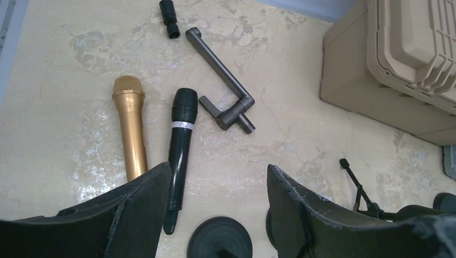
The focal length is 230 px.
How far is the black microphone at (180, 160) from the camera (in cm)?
37.3
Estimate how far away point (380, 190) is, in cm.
52.7
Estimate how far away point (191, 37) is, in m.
0.450
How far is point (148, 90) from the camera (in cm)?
41.2
